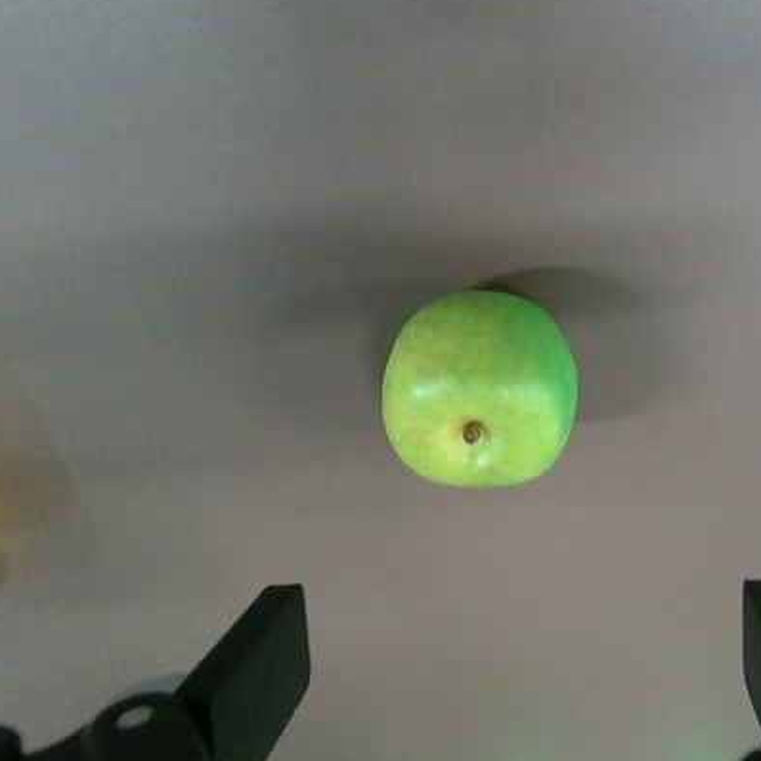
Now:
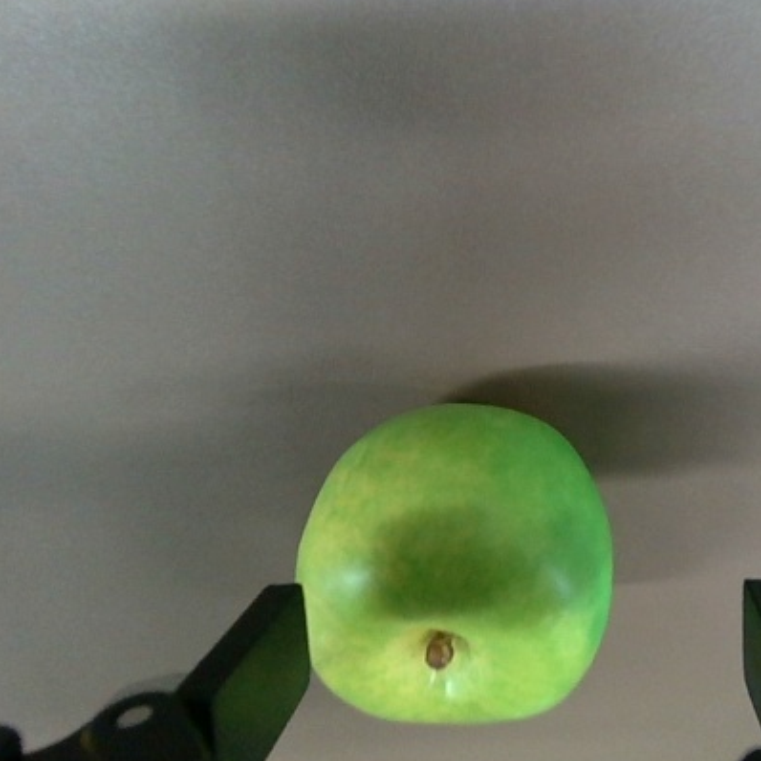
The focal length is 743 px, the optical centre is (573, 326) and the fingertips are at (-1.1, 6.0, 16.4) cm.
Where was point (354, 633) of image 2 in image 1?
[422, 418]
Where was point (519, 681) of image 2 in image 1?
[519, 450]
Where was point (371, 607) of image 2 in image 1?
[432, 403]
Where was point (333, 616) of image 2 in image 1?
[409, 408]
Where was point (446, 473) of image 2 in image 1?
[476, 326]
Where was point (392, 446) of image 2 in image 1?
[443, 311]
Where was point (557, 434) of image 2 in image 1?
[544, 310]
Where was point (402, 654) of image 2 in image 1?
[449, 434]
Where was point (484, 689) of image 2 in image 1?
[498, 456]
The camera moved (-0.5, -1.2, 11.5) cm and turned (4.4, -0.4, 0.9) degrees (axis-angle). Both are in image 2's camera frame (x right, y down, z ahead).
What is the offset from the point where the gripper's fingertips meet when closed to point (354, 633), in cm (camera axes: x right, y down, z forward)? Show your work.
In image 1: (422, 418)
Lens distortion: small
With the camera's turn undone = (422, 418) rotated by (-4.4, 0.4, -0.9) degrees = (427, 479)
Parallax in y = 479 - 633 = -154 px
Pixels from centre = 479 - 326 = 153 px
Depth = (focal length * move down - pixels from centre * move ahead) / parallax = (743 * (-1.2) - 153 * 11.5) / (-154) = (-891.6 - 1759.5) / (-154) = -2651.1 / (-154) = 17.2 cm
Right of the camera = (x - centre x) * depth / focal length = (354 - 573) * 17.2 / 743 = -5.1 cm
Down from the camera = (y - centre y) * depth / focal length = (633 - 326) * 17.2 / 743 = 7.1 cm
From the fingertips = (right, down, depth) - fingertips = (-5.1, 7.1, 17.2) - (-1.1, 6.0, 16.4) = (-4.0, 1.1, 0.8) cm
Between the fingers? maybe
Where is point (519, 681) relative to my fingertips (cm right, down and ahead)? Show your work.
In image 1: (519, 450)
Lens distortion: small
With the camera's turn undone = (519, 450) rotated by (-4.4, 0.4, -0.9) degrees = (526, 510)
Parallax in y = 510 - 681 = -171 px
Pixels from centre = 510 - 326 = 184 px
Depth = (focal length * move down - pixels from centre * move ahead) / parallax = (743 * (-1.2) - 184 * 11.5) / (-171) = (-891.6 - 2116) / (-171) = -3007.6 / (-171) = 17.6 cm
Right of the camera = (x - centre x) * depth / focal length = (519 - 573) * 17.6 / 743 = -1.3 cm
Down from the camera = (y - centre y) * depth / focal length = (681 - 326) * 17.6 / 743 = 8.4 cm
From the fingertips = (right, down, depth) - fingertips = (-1.3, 8.4, 17.6) - (-1.1, 6.0, 16.4) = (-0.2, 2.4, 1.2) cm
Between the fingers? no
